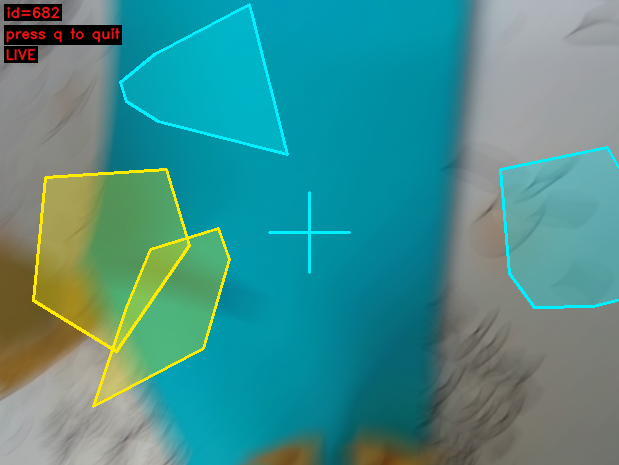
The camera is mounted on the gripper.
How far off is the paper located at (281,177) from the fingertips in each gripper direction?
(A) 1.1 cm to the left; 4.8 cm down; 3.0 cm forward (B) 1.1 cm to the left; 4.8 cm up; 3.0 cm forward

B

